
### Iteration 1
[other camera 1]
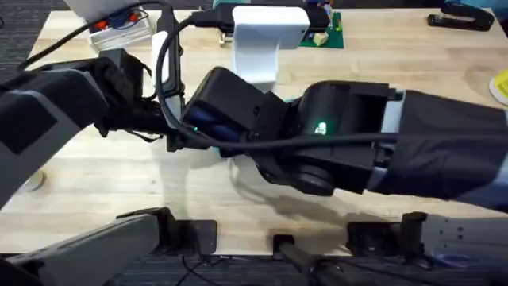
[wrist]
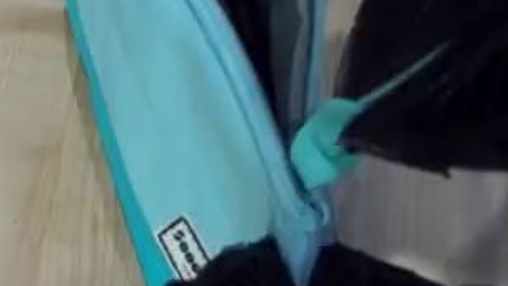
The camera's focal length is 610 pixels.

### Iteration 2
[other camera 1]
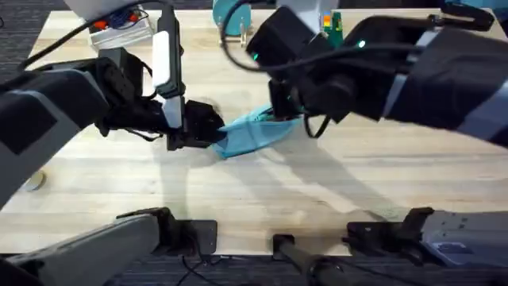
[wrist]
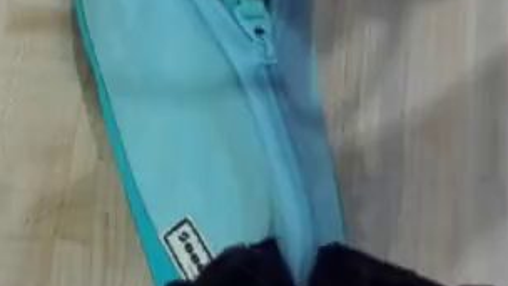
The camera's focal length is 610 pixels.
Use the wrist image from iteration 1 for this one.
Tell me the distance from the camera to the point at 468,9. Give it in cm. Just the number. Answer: 13.7
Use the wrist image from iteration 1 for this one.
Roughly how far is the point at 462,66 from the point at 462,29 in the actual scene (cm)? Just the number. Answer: 0.8
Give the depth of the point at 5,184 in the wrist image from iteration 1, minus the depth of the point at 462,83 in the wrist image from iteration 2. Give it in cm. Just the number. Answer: -5.2
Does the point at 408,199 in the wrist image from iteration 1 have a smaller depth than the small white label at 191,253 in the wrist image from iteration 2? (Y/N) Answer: N
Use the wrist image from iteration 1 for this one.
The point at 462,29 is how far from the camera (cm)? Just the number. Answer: 13.7
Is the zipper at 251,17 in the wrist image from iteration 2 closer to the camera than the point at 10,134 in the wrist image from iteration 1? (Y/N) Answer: Y
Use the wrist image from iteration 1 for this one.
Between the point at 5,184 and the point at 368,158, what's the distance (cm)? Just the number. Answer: 17.6
